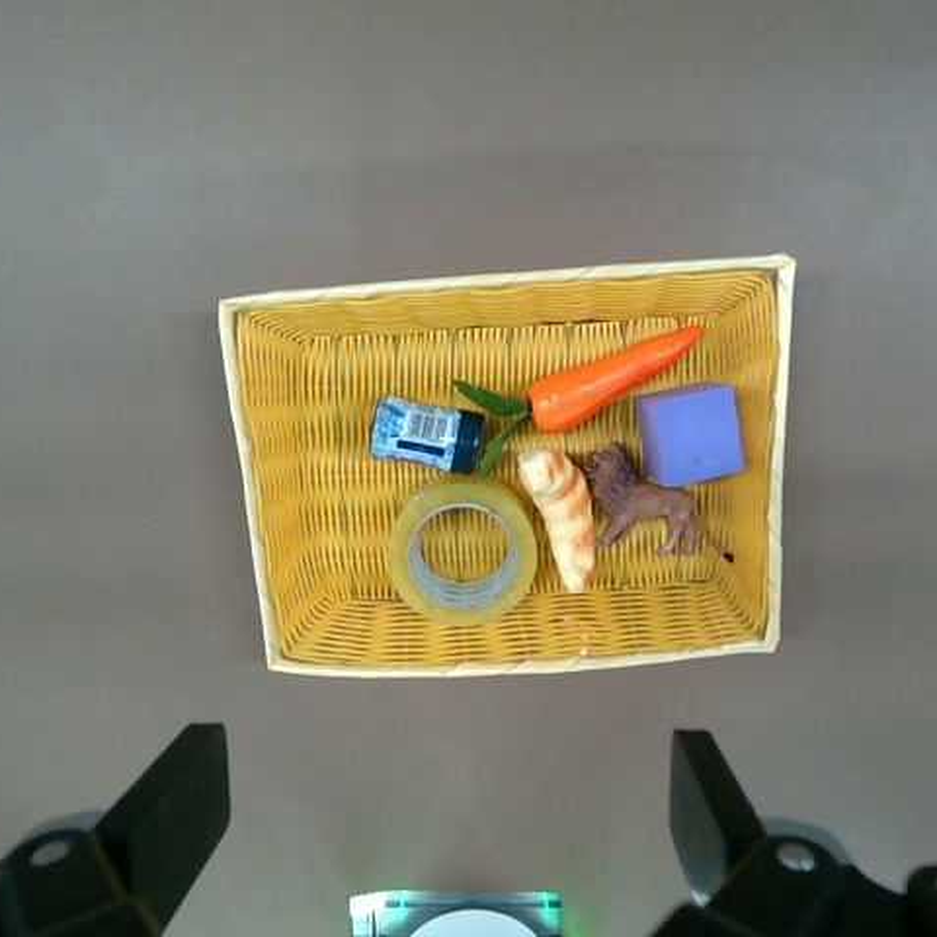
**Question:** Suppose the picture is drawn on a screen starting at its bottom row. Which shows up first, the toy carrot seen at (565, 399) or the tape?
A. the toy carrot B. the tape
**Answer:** B

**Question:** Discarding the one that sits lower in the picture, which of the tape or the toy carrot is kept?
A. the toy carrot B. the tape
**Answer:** A

